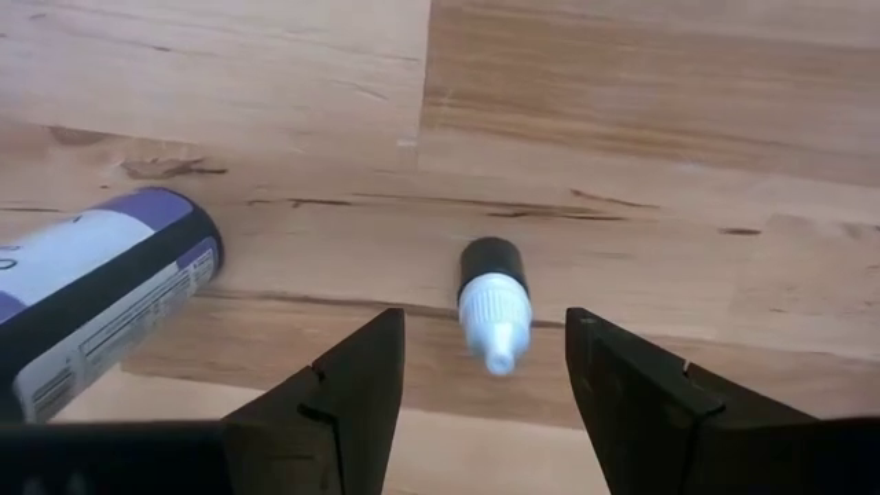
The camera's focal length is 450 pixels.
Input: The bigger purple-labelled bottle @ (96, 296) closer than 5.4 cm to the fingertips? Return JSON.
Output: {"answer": false}
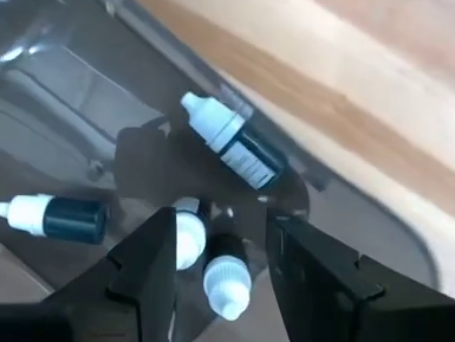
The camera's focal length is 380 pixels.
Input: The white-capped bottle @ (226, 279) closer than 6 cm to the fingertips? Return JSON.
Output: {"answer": true}
